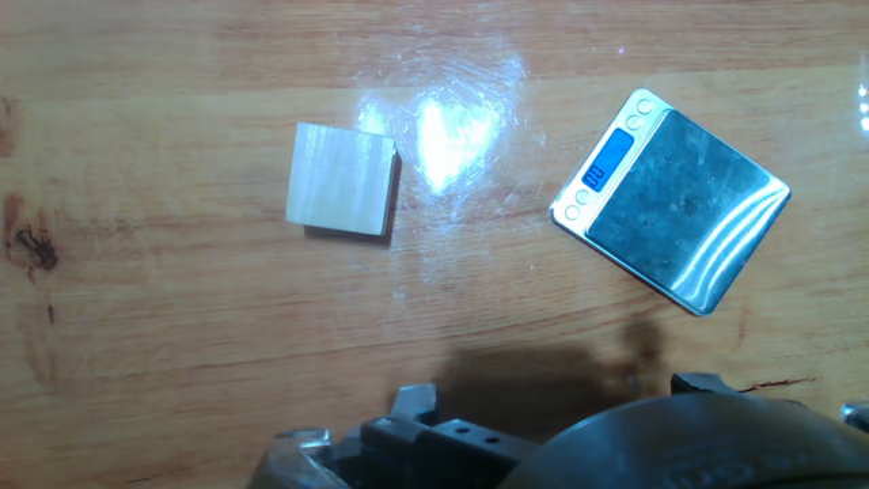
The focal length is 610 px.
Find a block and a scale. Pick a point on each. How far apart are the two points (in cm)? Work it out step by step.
Block: pixel (345, 162), depth ≈ 37.3 cm
Scale: pixel (668, 201), depth ≈ 41.3 cm
Difference in the image plane ≈ 21.1 cm
Depth difference = 41.3 − 37.3 = 4.0 cm
Total distance = √(difference in the image plane² + depth difference²) = √(21.1² + 4.0²) = 21.5 cm
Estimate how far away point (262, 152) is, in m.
0.429
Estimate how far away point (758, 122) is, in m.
0.428
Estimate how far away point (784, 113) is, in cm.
42.8
